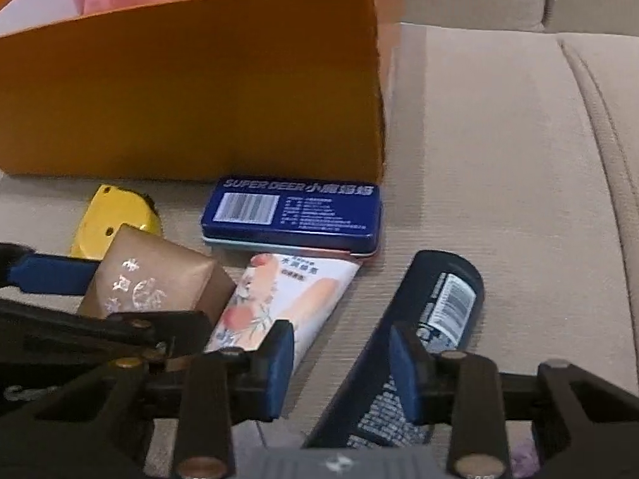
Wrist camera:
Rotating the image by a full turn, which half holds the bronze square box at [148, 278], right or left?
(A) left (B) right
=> (A)
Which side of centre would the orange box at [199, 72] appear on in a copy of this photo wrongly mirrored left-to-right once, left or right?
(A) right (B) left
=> (A)
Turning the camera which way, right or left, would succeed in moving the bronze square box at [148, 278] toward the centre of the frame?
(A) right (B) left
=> (B)
